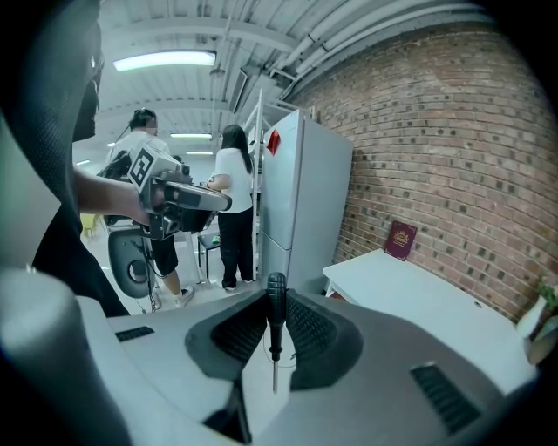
Please identify which of the screwdriver at [275, 314] and the spot at [229, 239] is nearest the camera. the screwdriver at [275, 314]
distance from camera to the spot at [380, 127] (centimetres)? Round it. 68 cm
Can you tell me whether the spot at [327, 189] or the spot at [226, 123] is closer to the camera? the spot at [327, 189]
checking depth order, the spot at [218, 270] or the spot at [317, 215] nearer the camera? the spot at [317, 215]
Can you measure the screwdriver at [275, 314] to the spot at [317, 215] (centimetres)? Round it. 85 cm
What's the depth to the spot at [383, 235] (centimetres)? Round it. 79 cm
